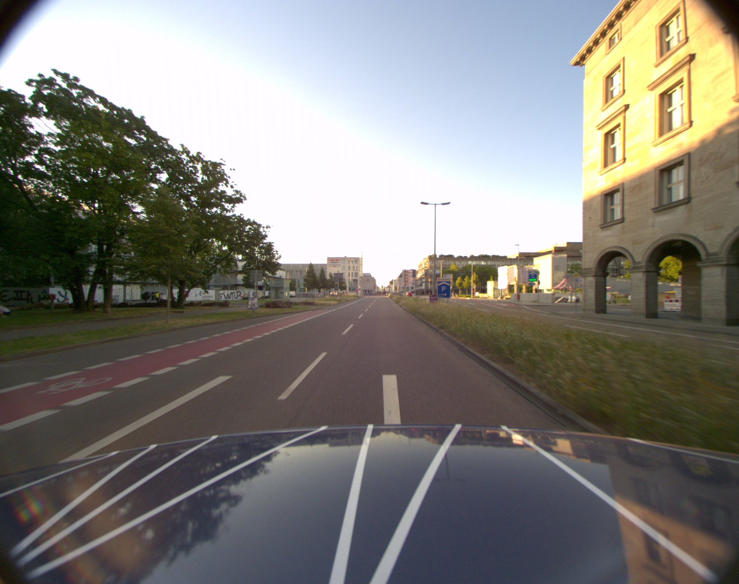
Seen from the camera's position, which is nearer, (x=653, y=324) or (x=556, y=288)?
(x=653, y=324)

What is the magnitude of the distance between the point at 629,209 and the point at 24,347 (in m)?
29.8

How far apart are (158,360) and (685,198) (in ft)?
78.6

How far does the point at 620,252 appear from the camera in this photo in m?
17.2

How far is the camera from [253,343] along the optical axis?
9127 mm

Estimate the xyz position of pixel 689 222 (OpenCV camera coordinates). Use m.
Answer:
(16.35, -3.69, 13.30)

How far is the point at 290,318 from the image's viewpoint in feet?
57.6

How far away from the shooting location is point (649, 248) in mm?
15326

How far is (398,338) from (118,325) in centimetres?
1505

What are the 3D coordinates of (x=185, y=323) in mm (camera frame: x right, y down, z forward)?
(-10302, 1598, 14440)

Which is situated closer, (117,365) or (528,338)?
(528,338)

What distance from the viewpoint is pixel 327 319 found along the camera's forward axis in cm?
1646

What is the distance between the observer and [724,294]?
12.0 metres

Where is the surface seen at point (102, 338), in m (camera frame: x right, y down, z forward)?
(-10.54, 1.70, 10.17)

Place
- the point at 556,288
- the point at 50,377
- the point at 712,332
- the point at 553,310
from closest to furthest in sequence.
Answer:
the point at 50,377
the point at 712,332
the point at 553,310
the point at 556,288

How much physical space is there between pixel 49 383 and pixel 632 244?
2607cm

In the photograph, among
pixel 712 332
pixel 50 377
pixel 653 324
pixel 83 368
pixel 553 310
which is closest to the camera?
pixel 50 377

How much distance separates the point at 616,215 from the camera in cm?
1772

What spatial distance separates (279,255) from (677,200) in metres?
27.1

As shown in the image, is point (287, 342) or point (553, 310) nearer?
point (287, 342)

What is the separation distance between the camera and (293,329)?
12213 millimetres

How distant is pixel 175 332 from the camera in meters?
12.2

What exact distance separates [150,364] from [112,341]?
193 inches
